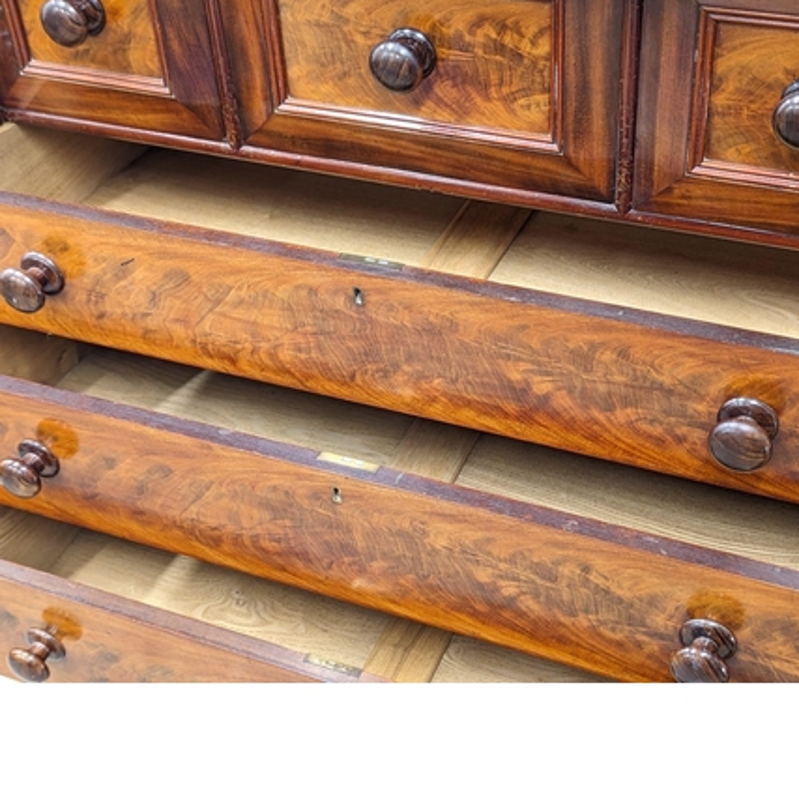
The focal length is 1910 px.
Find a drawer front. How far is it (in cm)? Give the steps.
Location: (448, 75)
Opposite edges: (234, 64), (627, 98)
Size in the image = √((627 − 234)² + (98 − 64)²) = 394 px
Real size ≈ 34.0 cm
Depth = focal length × real size ÷ size in the image = 1910 × 34.0 ÷ 394 = 164.8 cm
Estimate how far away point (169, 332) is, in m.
1.810
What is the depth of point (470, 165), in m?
1.682
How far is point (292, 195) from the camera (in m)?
1.970
